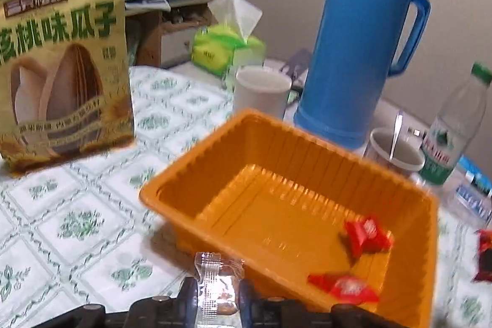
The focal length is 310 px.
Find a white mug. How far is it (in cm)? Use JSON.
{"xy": [261, 92], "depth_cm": 40.5}
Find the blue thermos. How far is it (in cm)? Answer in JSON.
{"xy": [354, 39], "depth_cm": 35.7}
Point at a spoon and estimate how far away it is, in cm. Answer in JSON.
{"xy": [394, 148], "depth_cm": 40.3}
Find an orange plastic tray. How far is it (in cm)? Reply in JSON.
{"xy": [283, 140], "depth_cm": 37.8}
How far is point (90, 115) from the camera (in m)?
0.35
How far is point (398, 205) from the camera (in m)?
0.34
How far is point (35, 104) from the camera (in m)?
0.30
